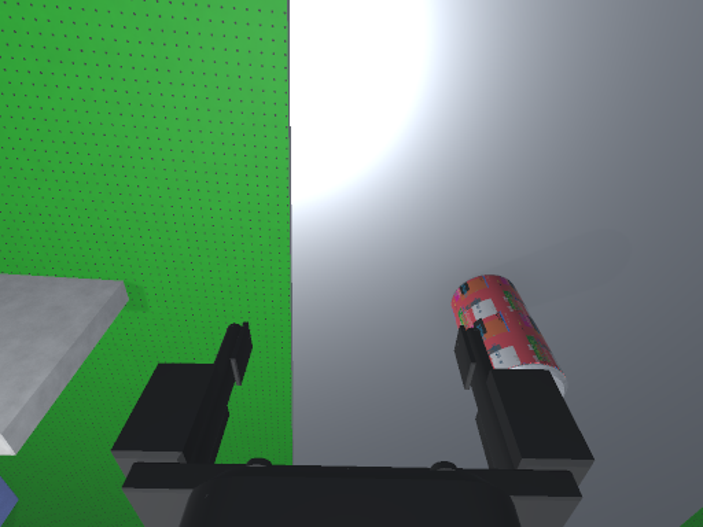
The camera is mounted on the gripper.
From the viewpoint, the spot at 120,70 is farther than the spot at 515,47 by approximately 33.2 in.
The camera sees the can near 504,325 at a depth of 12.9 in.
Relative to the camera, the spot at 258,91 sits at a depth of 45.5 in.
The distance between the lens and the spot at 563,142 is 12.6 in.
